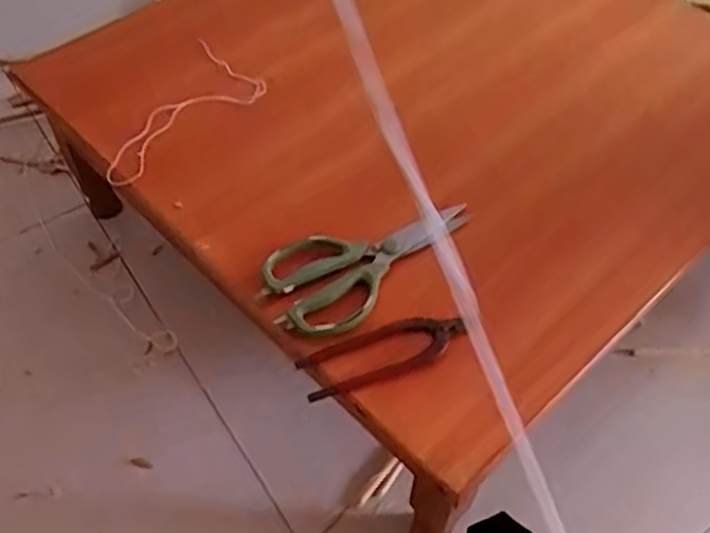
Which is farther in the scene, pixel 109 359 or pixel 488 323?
pixel 109 359

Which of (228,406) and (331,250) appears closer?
(331,250)

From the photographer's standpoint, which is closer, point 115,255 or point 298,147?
point 298,147

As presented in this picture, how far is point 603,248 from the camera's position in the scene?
0.692 metres

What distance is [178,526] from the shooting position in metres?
0.779

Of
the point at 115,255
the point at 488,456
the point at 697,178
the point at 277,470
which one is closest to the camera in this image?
the point at 488,456

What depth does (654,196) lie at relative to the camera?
2.349 feet

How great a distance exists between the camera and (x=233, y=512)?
780 mm

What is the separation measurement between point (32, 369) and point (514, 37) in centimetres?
74.0

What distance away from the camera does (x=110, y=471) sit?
0.810 meters

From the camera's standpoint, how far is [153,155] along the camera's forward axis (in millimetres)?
818

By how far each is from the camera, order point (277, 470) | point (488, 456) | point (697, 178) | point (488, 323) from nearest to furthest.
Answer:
point (488, 456), point (488, 323), point (697, 178), point (277, 470)

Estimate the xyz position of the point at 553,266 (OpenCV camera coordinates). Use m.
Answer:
(0.187, 0.000, 0.678)

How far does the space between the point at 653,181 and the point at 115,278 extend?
0.700 metres

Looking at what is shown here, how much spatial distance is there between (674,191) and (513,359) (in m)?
0.261

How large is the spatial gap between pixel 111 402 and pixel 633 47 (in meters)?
0.759

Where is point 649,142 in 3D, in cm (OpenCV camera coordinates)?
(31.2, -13.1, 76.1)

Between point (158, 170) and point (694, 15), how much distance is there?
2.209 feet

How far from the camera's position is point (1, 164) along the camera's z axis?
119.1cm

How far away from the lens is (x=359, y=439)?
0.801m

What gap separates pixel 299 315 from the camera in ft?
2.043

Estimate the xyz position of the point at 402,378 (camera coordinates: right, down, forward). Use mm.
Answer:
(39, 92, 593)

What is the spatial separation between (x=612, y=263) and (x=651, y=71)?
0.283 metres
